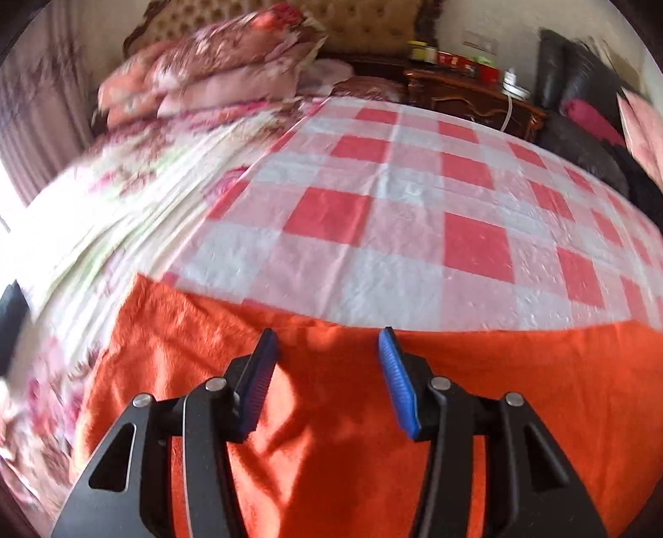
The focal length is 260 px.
**Question:** Could you estimate how far point (532,153) is from the camera? Give it in cm. Answer in a sentence.
**Answer:** Seen from the camera, point (532,153) lies at a depth of 27.3 cm.

**Question:** Give me the range from the camera to point (373,126). Give it in cm. Answer in a sentence.
**Answer:** Point (373,126) sits 28.9 cm from the camera.

**Question:** What's the depth of point (459,223) in this frame? Give it in cm. Answer in a sentence.
**Answer:** Point (459,223) has a depth from the camera of 18.0 cm.

**Question:** Point (367,330) is how far from point (401,107)? Give it in cm. Answer in a sentence.
**Answer:** A string stretched from point (401,107) to point (367,330) would measure 36.7 cm.

**Question:** Compute the depth of point (367,330) in camera coordinates. Give it in cm. Answer in a sentence.
**Answer:** From where the picture was taken, point (367,330) is about 12.6 cm away.

**Question:** What's the difference between how far point (506,170) is and how far point (383,395) is from the camera? Give it in cm. Answer in a sentence.
**Answer:** With point (383,395) set to zero depth, point (506,170) sits at 12.5 cm.

